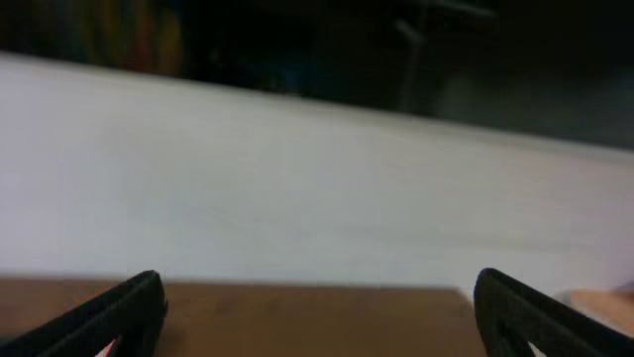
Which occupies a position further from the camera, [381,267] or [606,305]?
[606,305]

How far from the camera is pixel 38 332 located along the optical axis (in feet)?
0.204

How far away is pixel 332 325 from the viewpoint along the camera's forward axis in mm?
574

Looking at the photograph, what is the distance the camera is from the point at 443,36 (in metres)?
0.759

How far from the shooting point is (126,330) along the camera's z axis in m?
0.081

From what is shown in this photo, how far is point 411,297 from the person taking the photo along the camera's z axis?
27.82 inches

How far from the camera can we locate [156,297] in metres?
0.092

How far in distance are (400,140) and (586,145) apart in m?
0.505

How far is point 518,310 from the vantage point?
0.073 metres

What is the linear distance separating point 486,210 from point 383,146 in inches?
11.77

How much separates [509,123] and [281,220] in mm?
631

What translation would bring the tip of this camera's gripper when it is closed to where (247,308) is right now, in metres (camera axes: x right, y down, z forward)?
(-0.121, 0.204, 0.486)

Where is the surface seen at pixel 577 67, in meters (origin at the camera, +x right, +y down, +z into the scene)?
(0.683, -0.282, 0.826)

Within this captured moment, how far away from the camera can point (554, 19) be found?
796 mm

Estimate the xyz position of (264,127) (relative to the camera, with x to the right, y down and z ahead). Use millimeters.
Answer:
(-96, -94, 617)

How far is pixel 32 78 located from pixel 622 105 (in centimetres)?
134.8

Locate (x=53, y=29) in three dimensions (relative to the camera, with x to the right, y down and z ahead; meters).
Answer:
(-0.512, -0.290, 0.627)

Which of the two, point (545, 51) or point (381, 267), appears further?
point (545, 51)

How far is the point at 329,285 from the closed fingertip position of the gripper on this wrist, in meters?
0.640

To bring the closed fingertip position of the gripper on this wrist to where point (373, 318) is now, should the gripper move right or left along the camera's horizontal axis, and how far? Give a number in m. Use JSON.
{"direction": "right", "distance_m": 0.115}

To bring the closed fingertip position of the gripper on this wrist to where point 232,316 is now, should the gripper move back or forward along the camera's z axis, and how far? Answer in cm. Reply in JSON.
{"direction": "forward", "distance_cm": 46.0}

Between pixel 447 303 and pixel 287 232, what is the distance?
1.252ft

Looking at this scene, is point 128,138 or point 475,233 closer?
point 128,138

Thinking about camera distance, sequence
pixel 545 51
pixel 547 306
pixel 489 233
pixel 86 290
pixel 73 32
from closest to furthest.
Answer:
1. pixel 547 306
2. pixel 86 290
3. pixel 73 32
4. pixel 489 233
5. pixel 545 51

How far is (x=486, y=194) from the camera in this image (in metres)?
0.727

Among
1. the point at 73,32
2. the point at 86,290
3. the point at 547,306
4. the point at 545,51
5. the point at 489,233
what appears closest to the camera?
the point at 547,306

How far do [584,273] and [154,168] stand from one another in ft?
3.472
